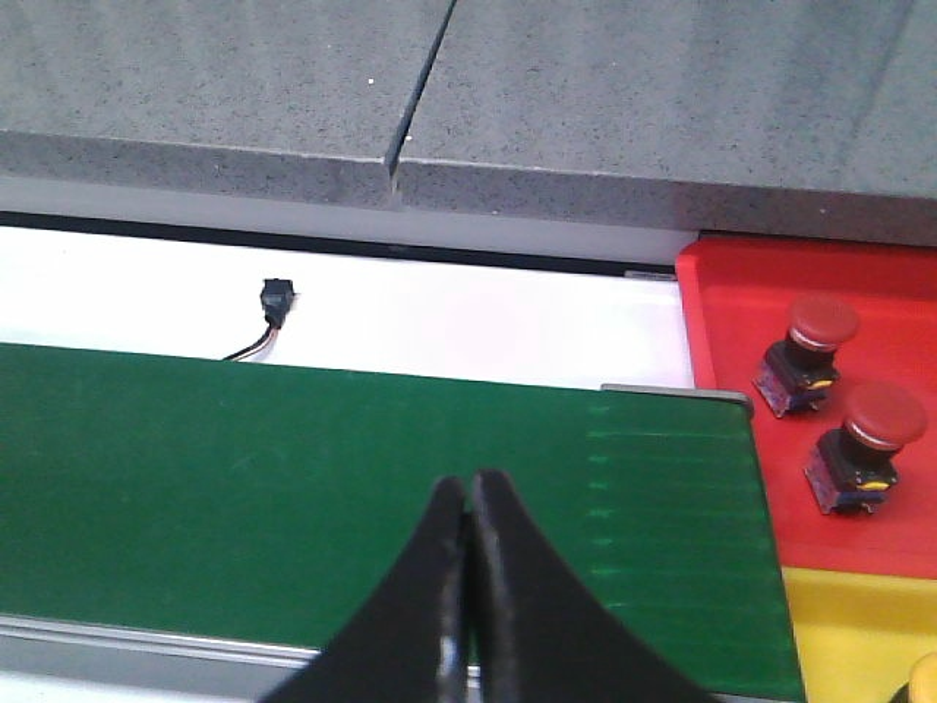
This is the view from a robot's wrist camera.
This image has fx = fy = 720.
Suppose a person claims the small black connector at (274, 298) is closer to the lens than the green belt at (293, 484). Is that person wrong or right?
wrong
A rope from the camera is just long enough to reach the green belt at (293, 484). Would it reach the small black connector at (274, 298) too?
no
Do you agree or disagree: the gripper isn't to the left of the small black connector at (274, 298) in the wrist camera image.
agree
